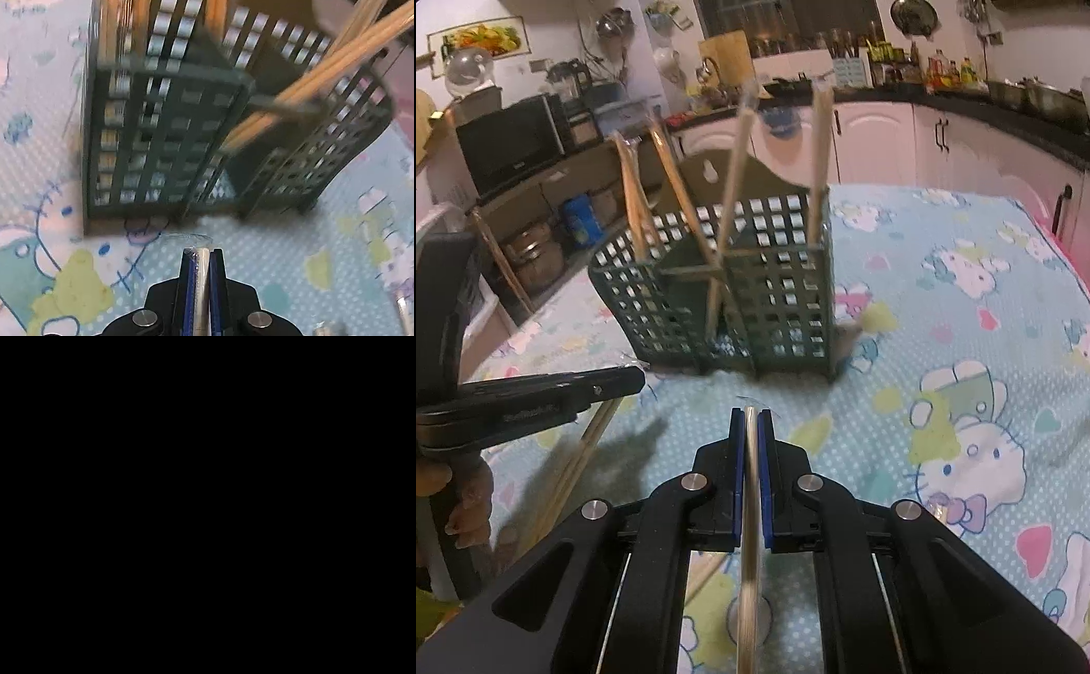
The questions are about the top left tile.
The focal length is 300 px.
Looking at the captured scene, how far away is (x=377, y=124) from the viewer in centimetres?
18.2

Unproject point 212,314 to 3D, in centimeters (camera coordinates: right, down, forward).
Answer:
(0.2, 4.3, 8.2)

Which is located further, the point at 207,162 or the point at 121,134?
the point at 207,162

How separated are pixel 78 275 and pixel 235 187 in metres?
0.12

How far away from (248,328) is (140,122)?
91 millimetres

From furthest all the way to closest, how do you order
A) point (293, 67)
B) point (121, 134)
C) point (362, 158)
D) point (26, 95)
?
point (362, 158)
point (26, 95)
point (293, 67)
point (121, 134)

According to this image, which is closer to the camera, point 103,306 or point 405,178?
point 103,306

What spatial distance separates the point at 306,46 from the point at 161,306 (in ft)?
0.66

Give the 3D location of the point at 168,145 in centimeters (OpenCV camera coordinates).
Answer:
(-1.8, -1.1, 14.3)

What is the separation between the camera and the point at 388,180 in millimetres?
339

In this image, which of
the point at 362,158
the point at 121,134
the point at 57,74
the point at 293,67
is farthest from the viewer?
the point at 362,158

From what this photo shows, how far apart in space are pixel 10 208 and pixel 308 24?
231 millimetres

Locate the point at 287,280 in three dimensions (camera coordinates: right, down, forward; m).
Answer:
(0.057, 0.077, 0.196)

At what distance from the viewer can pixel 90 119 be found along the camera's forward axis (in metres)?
0.12

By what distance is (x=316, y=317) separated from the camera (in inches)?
7.26

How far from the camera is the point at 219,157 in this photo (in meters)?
0.16

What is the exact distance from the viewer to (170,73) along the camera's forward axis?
110mm

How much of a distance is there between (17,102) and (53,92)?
0.03 meters

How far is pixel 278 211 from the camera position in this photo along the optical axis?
0.24m

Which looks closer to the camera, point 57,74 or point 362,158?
point 57,74

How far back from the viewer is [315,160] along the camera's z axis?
19.7 cm

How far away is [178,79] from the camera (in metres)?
0.11

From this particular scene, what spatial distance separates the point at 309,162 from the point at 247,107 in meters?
0.08
